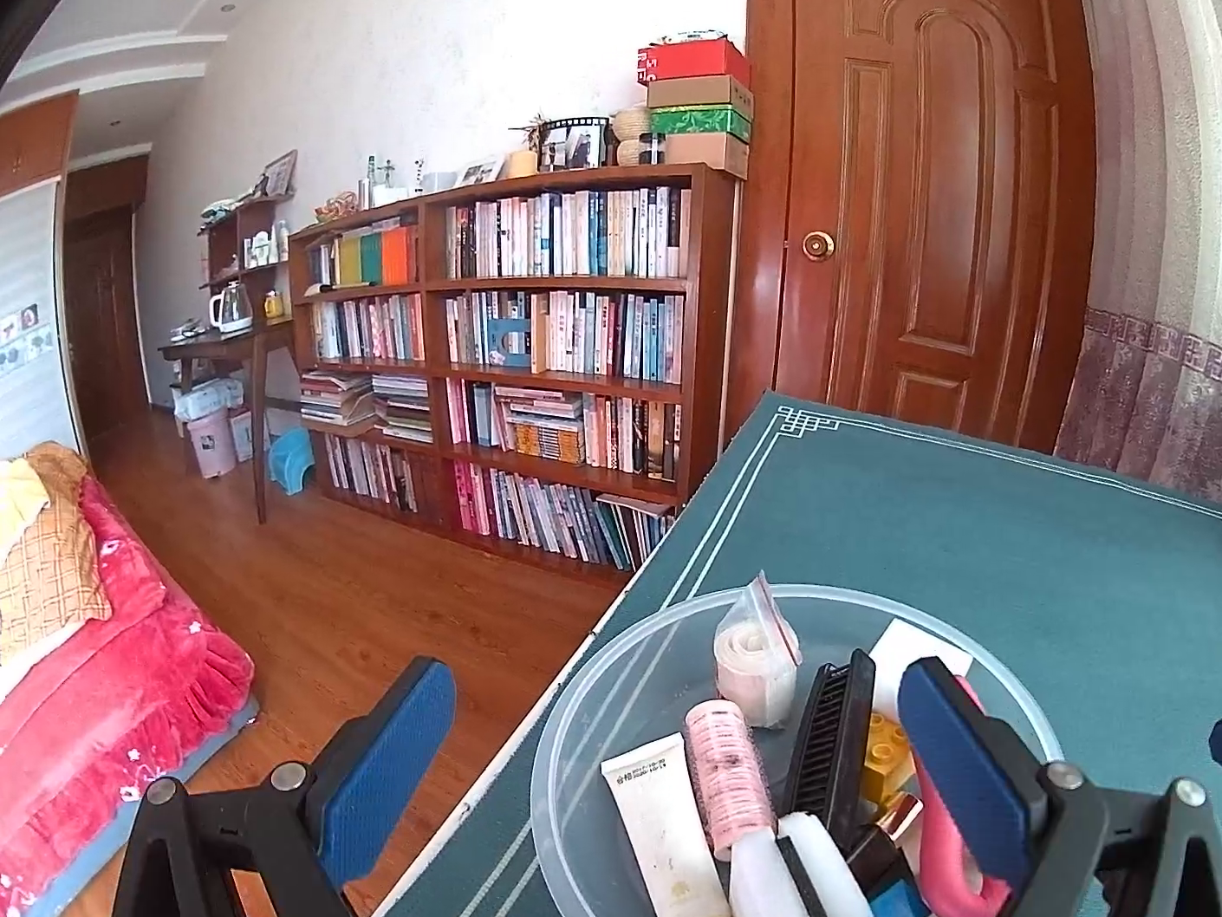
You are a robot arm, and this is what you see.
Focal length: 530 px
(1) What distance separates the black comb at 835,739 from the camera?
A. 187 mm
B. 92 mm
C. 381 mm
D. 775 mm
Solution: A. 187 mm
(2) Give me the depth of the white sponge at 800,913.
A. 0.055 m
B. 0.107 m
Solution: B. 0.107 m
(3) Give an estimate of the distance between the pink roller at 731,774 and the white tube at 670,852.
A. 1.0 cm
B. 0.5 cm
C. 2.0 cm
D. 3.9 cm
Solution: D. 3.9 cm
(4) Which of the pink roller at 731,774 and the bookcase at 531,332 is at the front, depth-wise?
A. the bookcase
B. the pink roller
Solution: B. the pink roller
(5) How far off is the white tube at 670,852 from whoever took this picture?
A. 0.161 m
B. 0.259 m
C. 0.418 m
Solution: A. 0.161 m
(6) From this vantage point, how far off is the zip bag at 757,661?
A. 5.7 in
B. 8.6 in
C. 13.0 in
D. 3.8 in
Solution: B. 8.6 in
